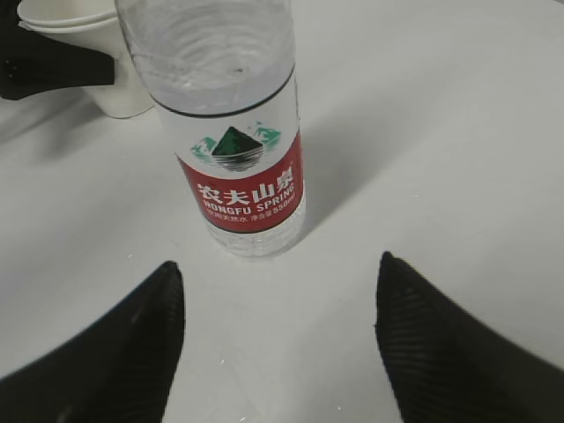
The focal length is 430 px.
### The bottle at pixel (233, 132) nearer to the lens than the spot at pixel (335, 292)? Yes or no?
Yes.

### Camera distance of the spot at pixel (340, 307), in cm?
24.4 centimetres.

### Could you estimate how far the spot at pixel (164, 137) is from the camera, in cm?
33.4 centimetres.

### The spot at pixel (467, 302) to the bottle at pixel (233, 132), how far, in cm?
16.1 centimetres.

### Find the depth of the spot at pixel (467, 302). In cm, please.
23.9 centimetres.

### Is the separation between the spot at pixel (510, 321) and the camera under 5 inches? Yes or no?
No.

